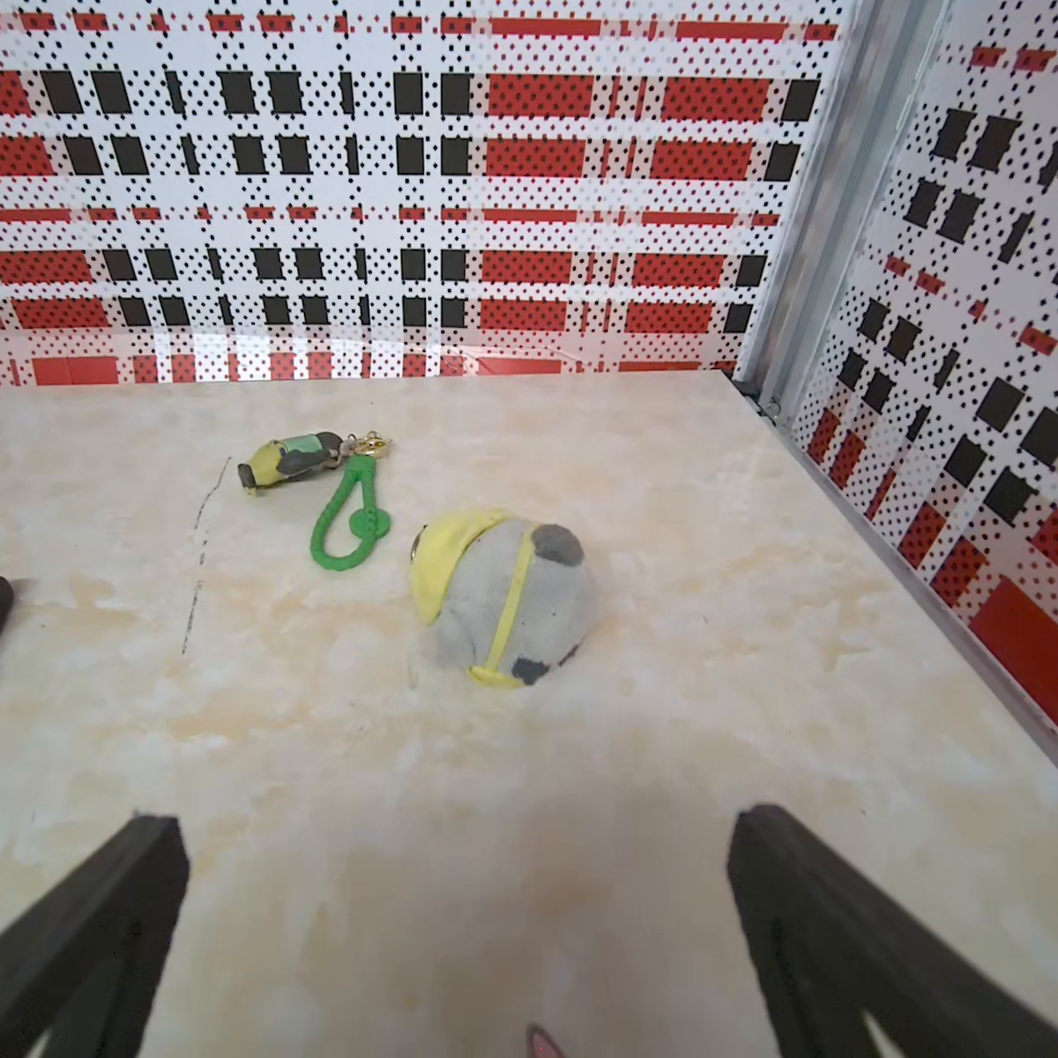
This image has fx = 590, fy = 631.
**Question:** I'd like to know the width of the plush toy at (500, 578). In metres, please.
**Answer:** 0.072 m

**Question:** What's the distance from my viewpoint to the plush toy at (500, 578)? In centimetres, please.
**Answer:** 22.2 cm

